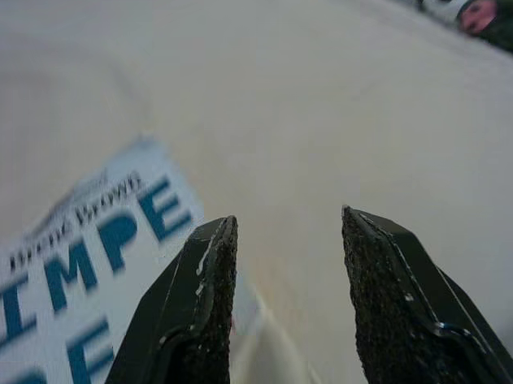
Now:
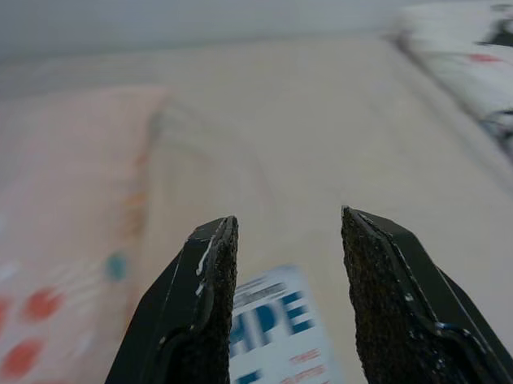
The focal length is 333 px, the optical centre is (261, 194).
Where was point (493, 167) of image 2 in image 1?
[413, 27]
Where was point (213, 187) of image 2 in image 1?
[42, 110]
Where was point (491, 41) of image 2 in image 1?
out of view
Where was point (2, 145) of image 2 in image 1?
out of view
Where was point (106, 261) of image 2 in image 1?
out of view
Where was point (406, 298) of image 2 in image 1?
on the gripper
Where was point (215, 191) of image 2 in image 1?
[44, 113]
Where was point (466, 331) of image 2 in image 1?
on the gripper
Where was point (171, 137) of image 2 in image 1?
out of view
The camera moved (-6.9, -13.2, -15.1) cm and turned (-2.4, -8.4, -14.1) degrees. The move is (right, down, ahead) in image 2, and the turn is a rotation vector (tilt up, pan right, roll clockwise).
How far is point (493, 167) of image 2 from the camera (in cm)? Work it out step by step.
Same point in image 1: (413, 27)
Lens distortion: small
Without the rotation = (413, 27) rotated by (2.4, 8.4, 14.1) degrees = (524, 46)
Disparity in y = 46 − 167 = -121 px
Pixels from centre = 46 − 194 = -148 px
Depth = (focal length × move down − pixels from centre × move ahead) ÷ disparity = (333 × (-13.2) − (-148) × (-15.1)) ÷ (-121) = (-4395.6 − 2234.8) ÷ (-121) = -6630.4 ÷ (-121) = 54.8 cm
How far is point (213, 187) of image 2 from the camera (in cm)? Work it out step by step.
Same point in image 1: (42, 110)
Lens distortion: small
Without the rotation = (42, 110) rotated by (2.4, 8.4, 14.1) degrees = (129, 60)
Disparity in y = 60 − 187 = -127 px
Pixels from centre = 60 − 194 = -134 px
Depth = (focal length × move down − pixels from centre × move ahead) ÷ disparity = (333 × (-13.2) − (-134) × (-15.1)) ÷ (-127) = (-4395.6 − 2023.4) ÷ (-127) = -6419 ÷ (-127) = 50.5 cm
